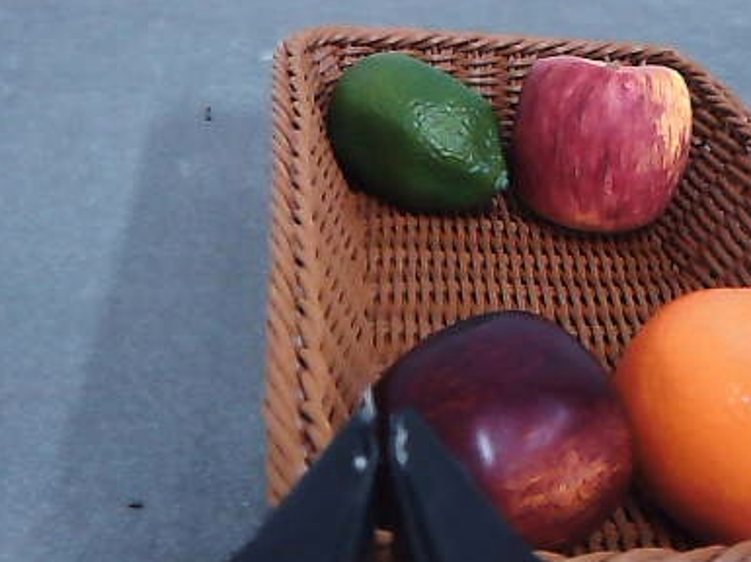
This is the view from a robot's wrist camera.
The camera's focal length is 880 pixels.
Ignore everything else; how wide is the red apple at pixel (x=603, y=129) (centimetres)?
7
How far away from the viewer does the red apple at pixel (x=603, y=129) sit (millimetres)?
334
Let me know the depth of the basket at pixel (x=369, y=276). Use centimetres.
34
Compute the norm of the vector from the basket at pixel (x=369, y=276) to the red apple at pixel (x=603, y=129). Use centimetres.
10
